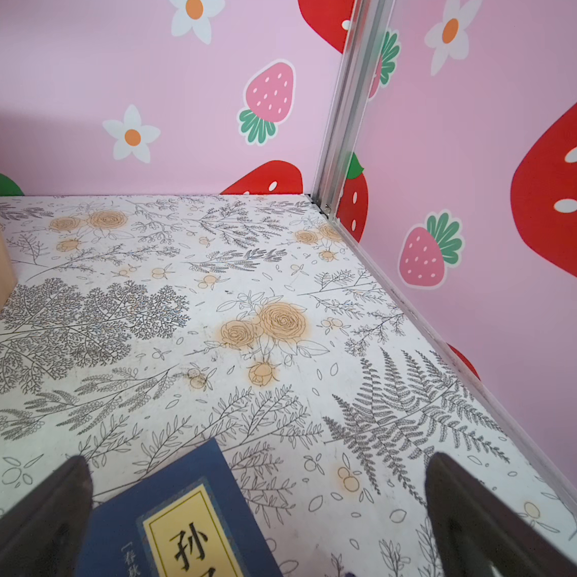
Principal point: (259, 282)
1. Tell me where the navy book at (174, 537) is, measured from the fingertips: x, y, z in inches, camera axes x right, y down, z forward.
(-1.5, 2.3, 2.3)
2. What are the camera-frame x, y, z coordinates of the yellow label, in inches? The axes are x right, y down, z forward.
(-1.0, 4.5, 5.8)
